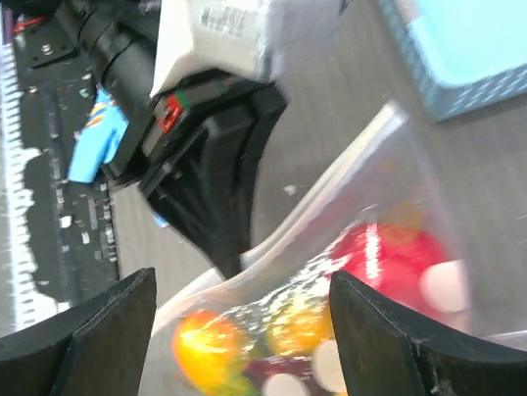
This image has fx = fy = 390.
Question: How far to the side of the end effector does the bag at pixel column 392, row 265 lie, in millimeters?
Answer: Right 89 millimeters.

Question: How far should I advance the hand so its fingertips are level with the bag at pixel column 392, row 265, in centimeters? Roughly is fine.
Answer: 5 centimeters.

